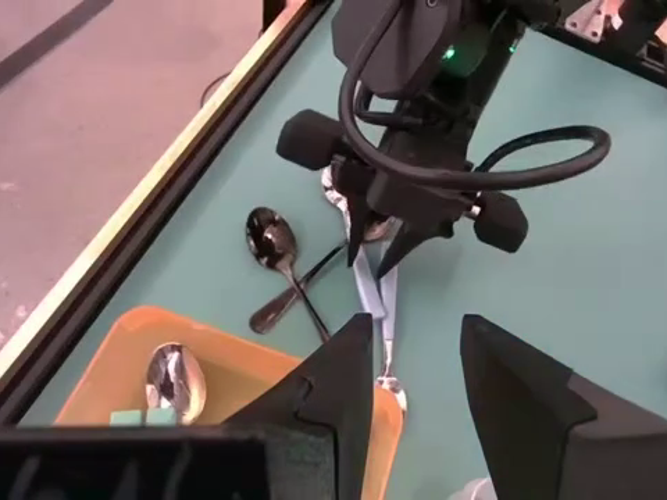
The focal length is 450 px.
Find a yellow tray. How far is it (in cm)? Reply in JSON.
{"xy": [243, 367], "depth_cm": 31.2}
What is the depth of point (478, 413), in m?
0.092
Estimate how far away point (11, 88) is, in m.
1.360
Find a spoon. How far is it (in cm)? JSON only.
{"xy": [175, 379], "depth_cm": 30.1}
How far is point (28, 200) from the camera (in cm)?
121.6
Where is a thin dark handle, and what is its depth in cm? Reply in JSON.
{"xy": [266, 318], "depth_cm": 35.5}
